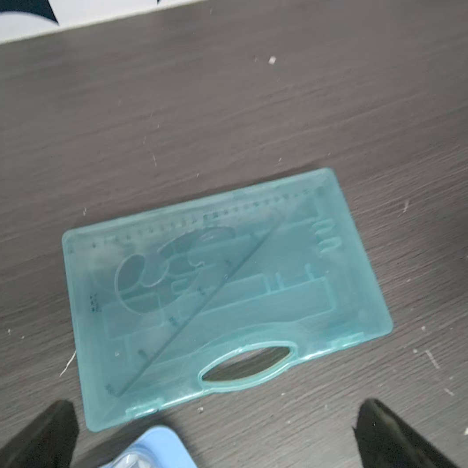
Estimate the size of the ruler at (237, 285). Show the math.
Real size ≈ 27.7 cm
Edge pixels: (74, 333), (364, 249)
Size in pixels = √((364 − 74)² + (333 − 249)²) = 302 px
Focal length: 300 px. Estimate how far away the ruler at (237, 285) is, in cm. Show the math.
Depth = focal length × real size / size in pixels = 300 × 27.7 / 302 = 27.5 cm
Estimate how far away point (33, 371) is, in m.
0.240
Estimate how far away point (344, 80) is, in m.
0.350
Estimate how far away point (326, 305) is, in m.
0.271
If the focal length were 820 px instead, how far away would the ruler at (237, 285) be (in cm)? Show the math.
Depth = focal length × real size / size in pixels = 820 × 27.7 / 302 = 75.2 cm
